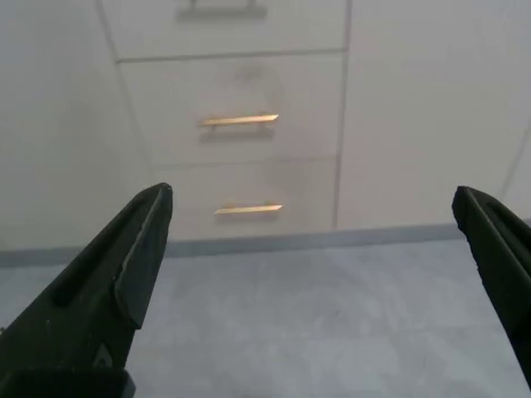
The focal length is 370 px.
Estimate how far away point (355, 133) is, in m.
0.775
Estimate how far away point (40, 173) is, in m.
0.784
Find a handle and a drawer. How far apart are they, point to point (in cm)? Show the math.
Handle: at (263, 119), depth ≈ 71.8 cm
Drawer: at (182, 91), depth ≈ 68.2 cm
Offset in the image plane ≈ 15.3 cm
Depth offset = 71.8 - 68.2 = 3.6 cm
Straight-line distance = √(offset in the image plane² + depth offset²) = √(15.3² + 3.6²) = 15.7 cm
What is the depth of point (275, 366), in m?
0.779
